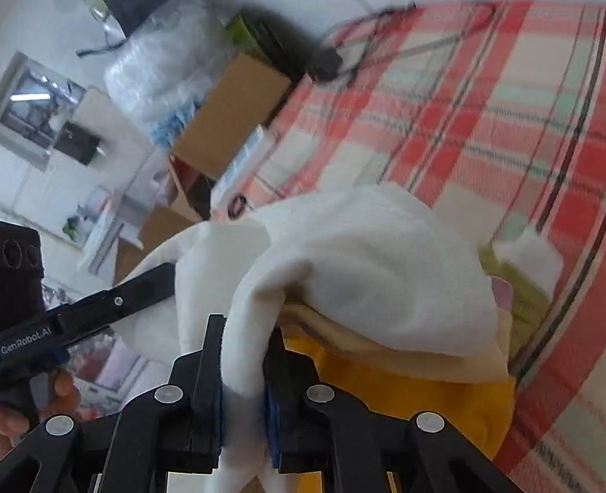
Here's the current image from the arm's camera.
> How far away does the surface at (117, 26) sit from the point where this was shot?
29.3 inches or so.
> Which object, the surface at (3, 12) or the surface at (4, 55), has more distance to the camera?
I'd go with the surface at (4, 55).
> Compared with the surface at (57, 110), is the surface at (483, 0) closer to the camera?
Yes.
> What is the true 3D distance from the surface at (3, 12) to the surface at (113, 74)?
Straight line: 51.2 inches.
> Which is closest to the camera between the surface at (373, 59) and the surface at (113, 74)?
The surface at (373, 59) is closer.
> I'm wondering how far the surface at (373, 59) is from the surface at (483, 0).
Just about 8.2 inches.
